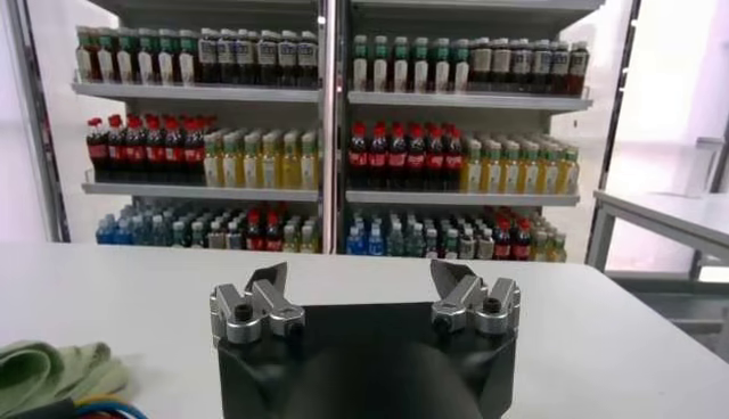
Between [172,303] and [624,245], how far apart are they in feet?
7.870

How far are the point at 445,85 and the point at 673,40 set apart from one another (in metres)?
1.367

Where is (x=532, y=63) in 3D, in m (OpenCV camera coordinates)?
(0.586, -0.540, 1.345)

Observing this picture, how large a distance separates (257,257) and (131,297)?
18.1 cm

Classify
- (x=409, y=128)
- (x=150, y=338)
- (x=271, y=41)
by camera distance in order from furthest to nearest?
(x=409, y=128) > (x=271, y=41) > (x=150, y=338)

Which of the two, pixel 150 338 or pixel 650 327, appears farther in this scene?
pixel 650 327

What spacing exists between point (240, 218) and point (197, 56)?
0.620 m

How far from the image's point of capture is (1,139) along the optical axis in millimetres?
2016

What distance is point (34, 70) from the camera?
1968 mm

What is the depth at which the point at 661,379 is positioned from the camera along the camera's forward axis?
0.367 m

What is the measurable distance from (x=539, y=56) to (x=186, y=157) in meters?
1.333

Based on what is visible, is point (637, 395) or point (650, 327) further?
point (650, 327)

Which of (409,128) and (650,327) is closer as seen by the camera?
(650,327)

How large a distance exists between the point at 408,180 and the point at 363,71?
1.398ft

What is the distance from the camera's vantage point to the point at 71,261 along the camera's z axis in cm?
57.3

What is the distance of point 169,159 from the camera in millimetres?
1387

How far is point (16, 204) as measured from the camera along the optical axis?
2105 millimetres

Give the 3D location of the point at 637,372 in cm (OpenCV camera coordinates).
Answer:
(27.1, 16.0, 37.7)

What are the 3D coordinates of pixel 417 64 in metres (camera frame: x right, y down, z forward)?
(0.173, -0.532, 1.339)

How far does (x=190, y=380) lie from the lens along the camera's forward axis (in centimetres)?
34.4

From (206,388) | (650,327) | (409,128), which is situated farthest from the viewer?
(409,128)

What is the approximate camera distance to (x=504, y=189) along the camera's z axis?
1.416 metres

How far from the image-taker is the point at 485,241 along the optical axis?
4.680ft
